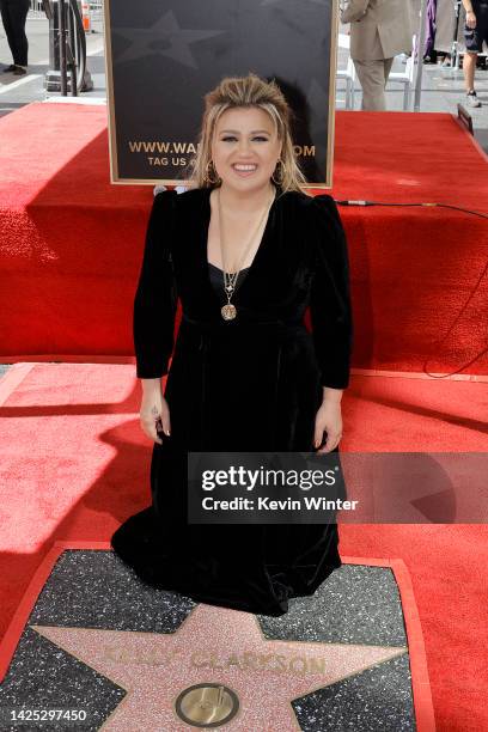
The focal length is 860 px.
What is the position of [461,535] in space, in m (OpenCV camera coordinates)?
(0.64, 0.50, 2.53)

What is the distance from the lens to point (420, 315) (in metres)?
3.32

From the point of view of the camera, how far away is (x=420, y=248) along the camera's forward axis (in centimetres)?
318

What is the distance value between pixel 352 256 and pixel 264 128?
129 centimetres

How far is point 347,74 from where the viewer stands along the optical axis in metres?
7.54

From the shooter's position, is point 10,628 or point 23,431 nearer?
point 10,628

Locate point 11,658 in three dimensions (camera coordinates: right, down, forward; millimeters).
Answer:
(-542, 682, 2006)

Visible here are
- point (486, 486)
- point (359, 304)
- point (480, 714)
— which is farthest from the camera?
point (359, 304)

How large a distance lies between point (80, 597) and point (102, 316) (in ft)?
4.78

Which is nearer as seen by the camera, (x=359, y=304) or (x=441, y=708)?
(x=441, y=708)

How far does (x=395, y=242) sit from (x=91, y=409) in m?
1.29

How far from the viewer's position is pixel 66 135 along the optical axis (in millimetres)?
4590

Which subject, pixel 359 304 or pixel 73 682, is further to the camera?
pixel 359 304

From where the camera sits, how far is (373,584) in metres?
2.29

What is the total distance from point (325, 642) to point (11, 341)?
79.4 inches

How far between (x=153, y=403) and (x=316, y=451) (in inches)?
17.3

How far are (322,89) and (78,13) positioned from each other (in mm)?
5079

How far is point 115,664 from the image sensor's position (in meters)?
2.00

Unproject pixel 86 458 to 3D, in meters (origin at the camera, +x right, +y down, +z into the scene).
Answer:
(-0.53, 0.31, 2.90)

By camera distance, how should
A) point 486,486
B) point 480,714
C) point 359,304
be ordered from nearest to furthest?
point 480,714 → point 486,486 → point 359,304

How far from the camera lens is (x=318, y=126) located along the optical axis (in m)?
3.17

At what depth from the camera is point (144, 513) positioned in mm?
2432

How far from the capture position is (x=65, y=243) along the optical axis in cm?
329
